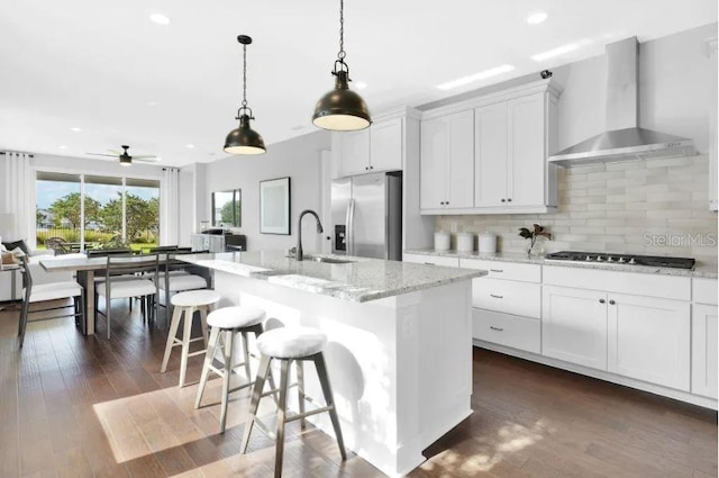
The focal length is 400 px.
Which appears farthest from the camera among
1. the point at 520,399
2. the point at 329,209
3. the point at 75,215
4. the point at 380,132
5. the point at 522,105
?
the point at 75,215

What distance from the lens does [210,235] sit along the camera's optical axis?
7867 mm

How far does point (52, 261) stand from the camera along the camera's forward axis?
13.8 feet

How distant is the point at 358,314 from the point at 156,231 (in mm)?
9043

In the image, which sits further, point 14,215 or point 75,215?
point 75,215

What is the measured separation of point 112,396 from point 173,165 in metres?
7.81

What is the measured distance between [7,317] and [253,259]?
4.08 m

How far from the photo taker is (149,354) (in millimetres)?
3523

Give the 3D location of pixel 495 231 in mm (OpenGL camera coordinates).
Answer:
(1392, 80, -4035)

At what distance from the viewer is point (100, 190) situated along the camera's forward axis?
877 centimetres

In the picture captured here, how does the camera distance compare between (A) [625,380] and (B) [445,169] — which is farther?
(B) [445,169]

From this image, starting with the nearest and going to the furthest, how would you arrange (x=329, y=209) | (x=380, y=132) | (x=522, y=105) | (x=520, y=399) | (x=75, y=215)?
(x=520, y=399) < (x=522, y=105) < (x=380, y=132) < (x=329, y=209) < (x=75, y=215)

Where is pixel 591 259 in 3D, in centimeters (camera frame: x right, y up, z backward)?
(177, -15, -302)

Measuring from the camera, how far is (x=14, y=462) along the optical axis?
1934mm

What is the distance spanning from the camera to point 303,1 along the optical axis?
251 cm

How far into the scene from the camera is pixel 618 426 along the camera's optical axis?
90.5 inches

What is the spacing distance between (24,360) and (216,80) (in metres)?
2.98

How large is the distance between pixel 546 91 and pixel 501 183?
847mm

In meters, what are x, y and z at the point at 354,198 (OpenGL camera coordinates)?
(-0.06, 0.47, -4.59)

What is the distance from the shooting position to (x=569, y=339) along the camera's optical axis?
9.88ft

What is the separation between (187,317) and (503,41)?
10.3ft

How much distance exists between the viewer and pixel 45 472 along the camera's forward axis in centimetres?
186

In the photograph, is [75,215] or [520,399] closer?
[520,399]
